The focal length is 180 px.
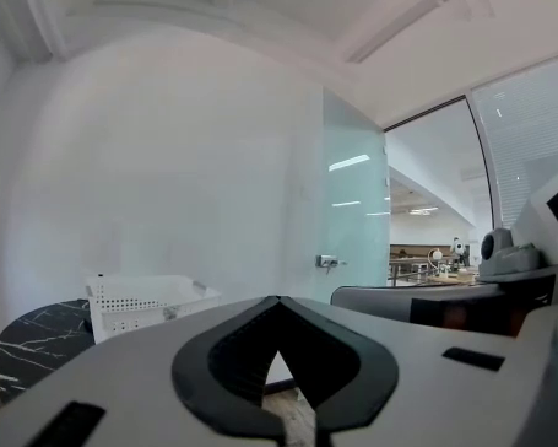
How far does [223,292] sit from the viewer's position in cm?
100.9

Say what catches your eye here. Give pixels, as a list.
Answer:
- table (32, 342)
- basket (145, 305)

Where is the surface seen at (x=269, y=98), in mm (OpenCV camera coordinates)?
(-68, -886, 1147)

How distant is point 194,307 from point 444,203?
4468mm

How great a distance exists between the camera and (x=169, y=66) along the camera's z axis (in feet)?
2.718

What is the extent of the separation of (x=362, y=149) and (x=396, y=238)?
5588 mm

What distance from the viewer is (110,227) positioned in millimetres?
739

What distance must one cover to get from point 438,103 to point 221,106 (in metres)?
1.862

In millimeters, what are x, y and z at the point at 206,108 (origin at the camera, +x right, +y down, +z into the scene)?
(-442, -692, 955)

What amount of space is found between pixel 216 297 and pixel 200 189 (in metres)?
0.630

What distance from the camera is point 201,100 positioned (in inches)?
36.93

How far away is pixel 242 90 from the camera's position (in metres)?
1.056

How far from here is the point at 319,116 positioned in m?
1.235

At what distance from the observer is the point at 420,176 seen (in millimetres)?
2469

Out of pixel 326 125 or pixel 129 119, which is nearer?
pixel 129 119

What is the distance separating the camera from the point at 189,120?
913 mm

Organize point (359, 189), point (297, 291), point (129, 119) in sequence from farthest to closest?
point (359, 189)
point (297, 291)
point (129, 119)

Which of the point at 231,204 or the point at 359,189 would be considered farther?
the point at 359,189
